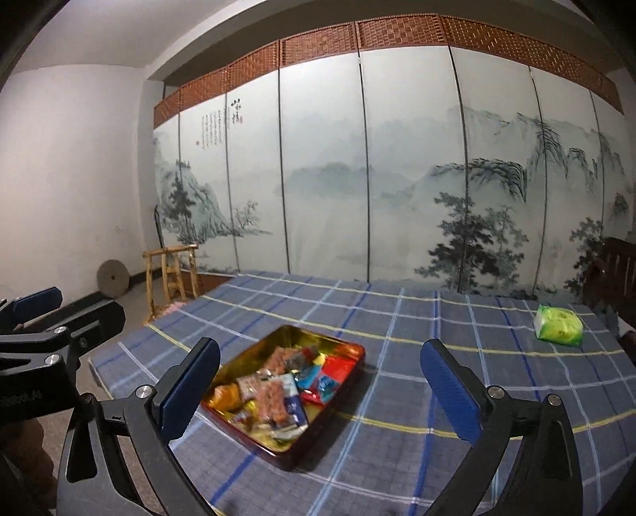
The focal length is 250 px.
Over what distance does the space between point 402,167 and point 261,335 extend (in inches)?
38.85

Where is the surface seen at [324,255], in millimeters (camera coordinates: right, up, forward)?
(32, 78, 1381)

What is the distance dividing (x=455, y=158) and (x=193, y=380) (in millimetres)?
1221

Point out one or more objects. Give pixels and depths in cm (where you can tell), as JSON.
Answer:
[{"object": "green packet", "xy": [559, 324]}, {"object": "tin", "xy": [278, 457], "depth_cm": 20.5}, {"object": "snacks", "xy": [278, 381], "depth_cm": 33.0}]

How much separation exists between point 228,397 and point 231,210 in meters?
1.529

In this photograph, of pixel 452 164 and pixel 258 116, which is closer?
pixel 452 164

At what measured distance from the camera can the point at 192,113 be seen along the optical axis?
1457mm

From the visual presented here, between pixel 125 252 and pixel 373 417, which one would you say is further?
pixel 125 252

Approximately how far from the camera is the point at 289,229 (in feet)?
4.681

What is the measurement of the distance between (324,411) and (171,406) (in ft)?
0.830

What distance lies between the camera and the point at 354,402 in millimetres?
330

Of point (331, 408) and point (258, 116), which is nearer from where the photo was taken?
point (331, 408)

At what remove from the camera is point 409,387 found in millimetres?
346

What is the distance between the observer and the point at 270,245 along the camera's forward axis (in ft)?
5.042

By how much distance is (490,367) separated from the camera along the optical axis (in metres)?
0.348

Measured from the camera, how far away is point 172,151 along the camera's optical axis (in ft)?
5.370

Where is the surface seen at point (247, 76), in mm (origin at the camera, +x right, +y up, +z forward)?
(-486, 1305, 1220)

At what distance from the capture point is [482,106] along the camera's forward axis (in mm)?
773
